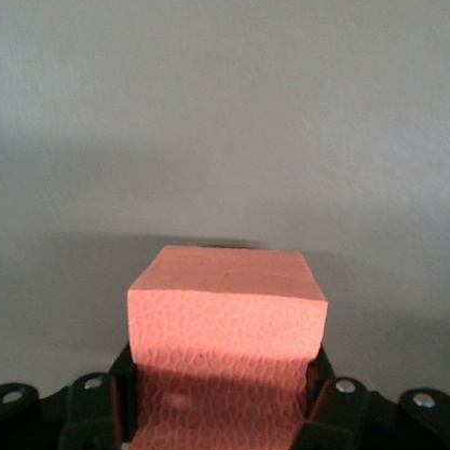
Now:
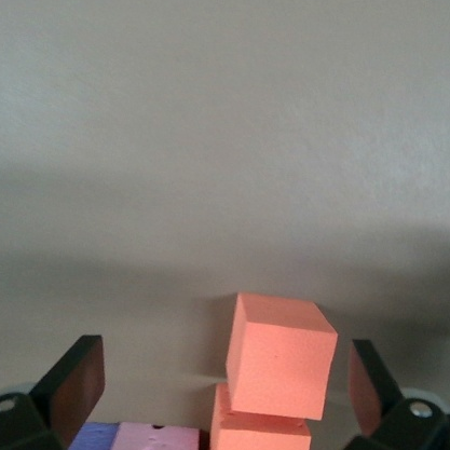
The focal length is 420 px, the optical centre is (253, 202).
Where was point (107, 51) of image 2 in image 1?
[126, 66]
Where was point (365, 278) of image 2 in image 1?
out of view
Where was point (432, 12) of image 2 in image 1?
out of view
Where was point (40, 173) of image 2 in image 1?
[33, 241]
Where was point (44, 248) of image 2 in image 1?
[41, 345]
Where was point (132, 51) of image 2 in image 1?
[162, 66]
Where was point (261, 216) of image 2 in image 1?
[344, 298]
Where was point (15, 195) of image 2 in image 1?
out of view
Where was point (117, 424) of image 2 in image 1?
out of view
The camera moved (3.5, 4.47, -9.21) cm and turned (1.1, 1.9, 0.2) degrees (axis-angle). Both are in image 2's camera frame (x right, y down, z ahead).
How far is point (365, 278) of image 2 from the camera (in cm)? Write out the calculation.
Same point in image 1: out of view, so can't triangulate
Depth by eye ≈ 32.6 cm
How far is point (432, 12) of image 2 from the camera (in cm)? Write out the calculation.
Same point in image 1: out of view, so can't triangulate
Depth by eye ≈ 31.2 cm
